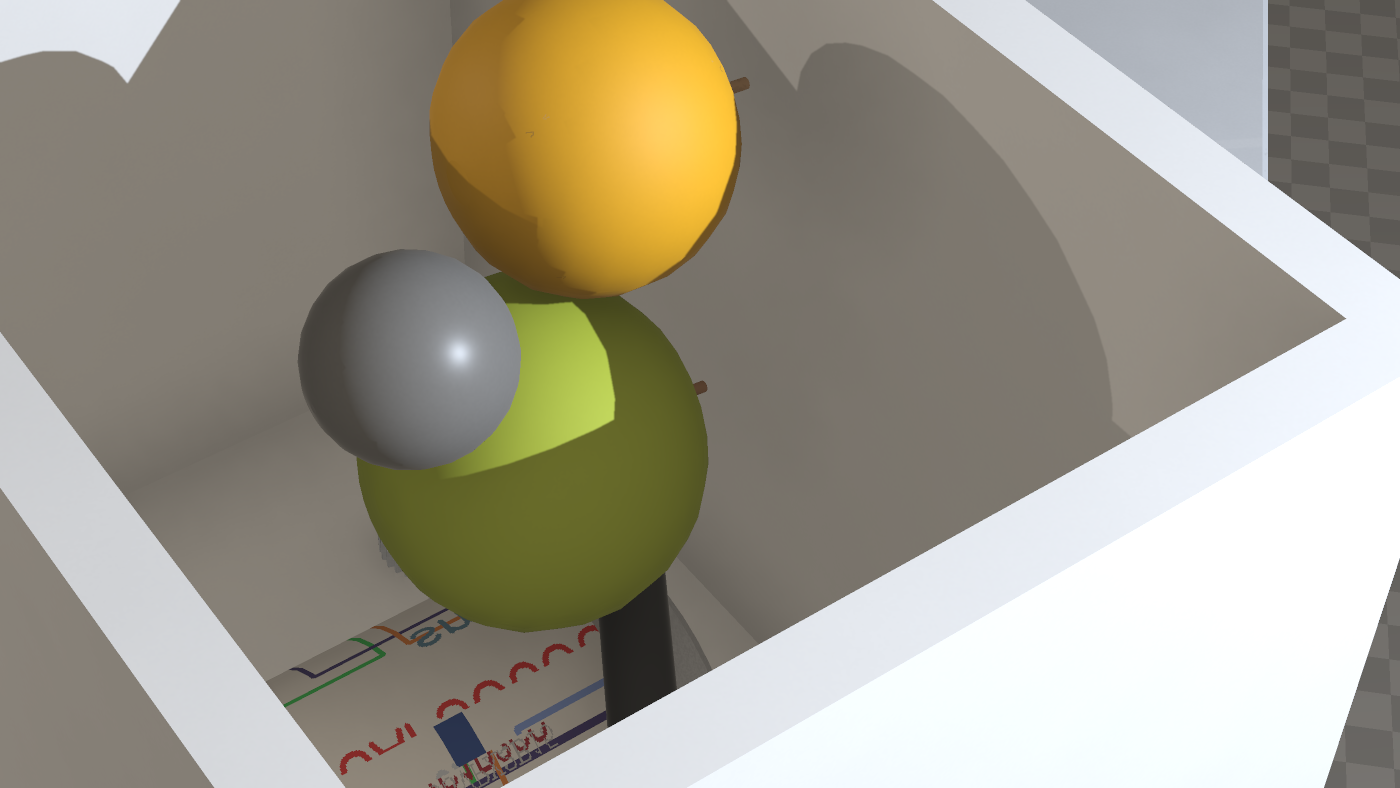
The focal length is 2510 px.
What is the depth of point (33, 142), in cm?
56.6
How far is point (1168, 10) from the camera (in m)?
0.82
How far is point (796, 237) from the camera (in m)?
0.52
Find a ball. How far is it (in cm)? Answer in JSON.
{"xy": [409, 359], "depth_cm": 43.3}
